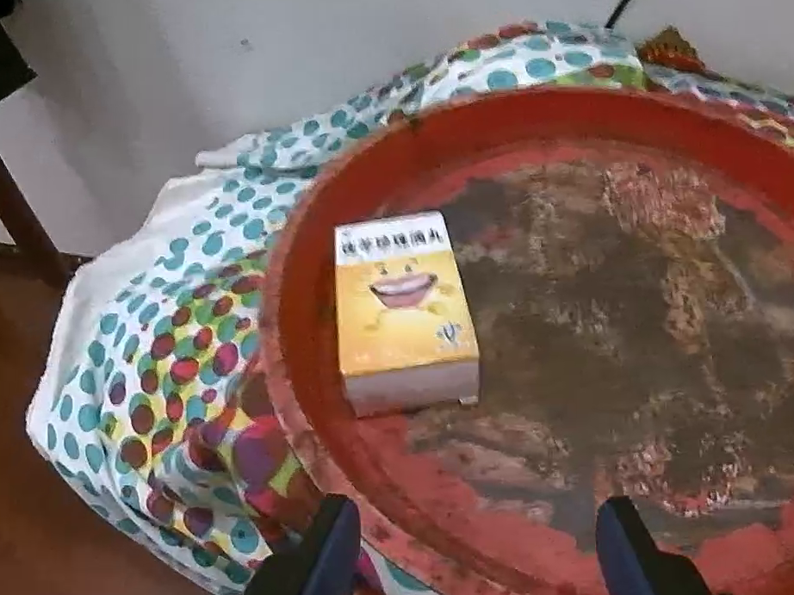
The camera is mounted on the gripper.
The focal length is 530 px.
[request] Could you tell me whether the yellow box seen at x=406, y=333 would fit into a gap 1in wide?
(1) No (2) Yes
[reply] 1
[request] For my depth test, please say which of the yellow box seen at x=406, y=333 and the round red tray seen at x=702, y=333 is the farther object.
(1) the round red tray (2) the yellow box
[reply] 1
